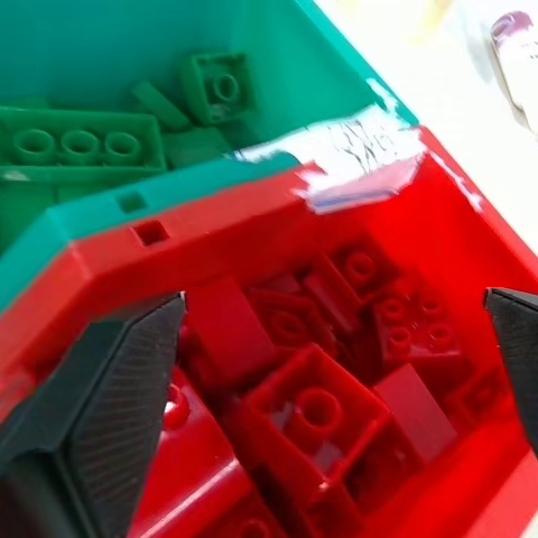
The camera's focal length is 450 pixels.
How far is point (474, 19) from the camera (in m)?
0.448
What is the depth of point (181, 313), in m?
0.094
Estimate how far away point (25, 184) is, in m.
0.160
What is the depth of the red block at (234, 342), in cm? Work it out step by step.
Physical size ~ 3.2 cm
Endpoints: (201, 285), (254, 375)
Apparent size = sqrt((254 - 201)**2 + (375 - 285)**2) = 104 px
Depth = focal length * physical size / apparent size = 450 * 3.2 / 104 = 13.8 cm
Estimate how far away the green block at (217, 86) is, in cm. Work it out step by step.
Physical size ~ 3.4 cm
Endpoints: (185, 93), (250, 80)
Apparent size = sqrt((250 - 185)**2 + (93 - 80)**2) = 66 px
Depth = focal length * physical size / apparent size = 450 * 3.4 / 66 = 23.2 cm
